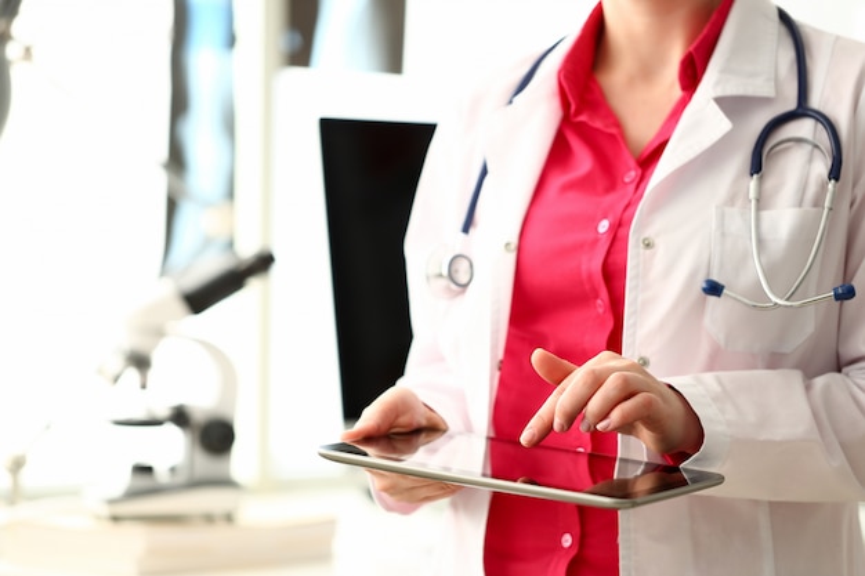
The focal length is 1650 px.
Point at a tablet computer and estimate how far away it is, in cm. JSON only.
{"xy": [523, 467], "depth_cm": 118.3}
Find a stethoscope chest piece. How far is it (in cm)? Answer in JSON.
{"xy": [449, 271], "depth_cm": 144.1}
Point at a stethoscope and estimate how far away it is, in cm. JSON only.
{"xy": [460, 265], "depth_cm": 144.1}
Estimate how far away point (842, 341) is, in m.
1.297
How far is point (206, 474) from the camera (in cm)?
179.4
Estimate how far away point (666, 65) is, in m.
1.398
